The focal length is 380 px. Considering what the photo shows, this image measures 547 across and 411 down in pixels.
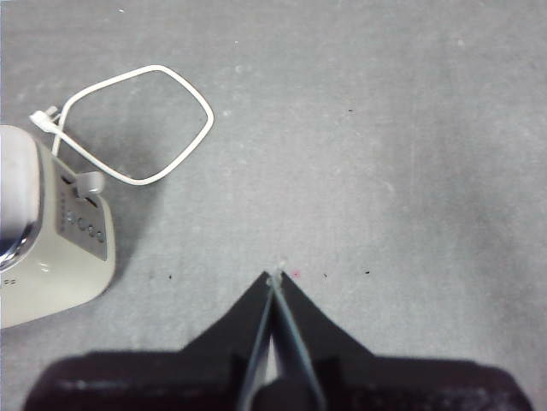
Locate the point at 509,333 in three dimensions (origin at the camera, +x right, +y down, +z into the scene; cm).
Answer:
(26.5, 14.9, 44.6)

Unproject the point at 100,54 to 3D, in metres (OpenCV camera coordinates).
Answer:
(-0.295, -0.246, 0.636)

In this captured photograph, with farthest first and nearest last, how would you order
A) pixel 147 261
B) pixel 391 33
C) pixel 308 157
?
pixel 391 33 > pixel 308 157 > pixel 147 261

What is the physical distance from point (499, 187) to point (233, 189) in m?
0.358

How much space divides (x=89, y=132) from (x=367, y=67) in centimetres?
43.5

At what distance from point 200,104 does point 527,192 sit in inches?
18.75

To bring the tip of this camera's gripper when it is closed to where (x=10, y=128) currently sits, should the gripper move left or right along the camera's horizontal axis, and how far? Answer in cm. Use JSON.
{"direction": "left", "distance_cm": 25.8}

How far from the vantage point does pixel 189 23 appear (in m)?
0.658

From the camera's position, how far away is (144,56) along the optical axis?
631 mm

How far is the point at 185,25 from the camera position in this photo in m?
0.656

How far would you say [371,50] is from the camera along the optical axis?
620 millimetres

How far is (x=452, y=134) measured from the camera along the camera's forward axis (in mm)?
552

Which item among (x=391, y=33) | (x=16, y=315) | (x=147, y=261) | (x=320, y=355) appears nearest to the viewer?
(x=320, y=355)

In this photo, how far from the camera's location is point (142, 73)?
2.027 ft

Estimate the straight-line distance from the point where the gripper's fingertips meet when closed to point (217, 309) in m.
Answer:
0.361

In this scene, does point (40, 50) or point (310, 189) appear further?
point (40, 50)

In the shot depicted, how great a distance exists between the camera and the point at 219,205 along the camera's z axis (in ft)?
1.721

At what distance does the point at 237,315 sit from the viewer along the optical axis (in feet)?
0.313

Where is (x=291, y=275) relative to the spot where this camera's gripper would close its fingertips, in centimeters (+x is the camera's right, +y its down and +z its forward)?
(1.4, 6.3, 35.0)

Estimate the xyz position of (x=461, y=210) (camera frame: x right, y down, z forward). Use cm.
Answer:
(23.8, 0.8, 50.7)

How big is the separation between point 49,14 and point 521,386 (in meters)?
0.895

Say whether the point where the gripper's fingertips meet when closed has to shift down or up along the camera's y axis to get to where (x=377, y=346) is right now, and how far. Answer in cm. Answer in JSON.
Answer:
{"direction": "down", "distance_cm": 13.8}

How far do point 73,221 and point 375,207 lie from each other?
35.9cm

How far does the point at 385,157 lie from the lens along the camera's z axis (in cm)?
54.2

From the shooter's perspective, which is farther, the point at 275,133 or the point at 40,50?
the point at 40,50

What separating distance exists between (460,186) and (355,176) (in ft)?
0.457
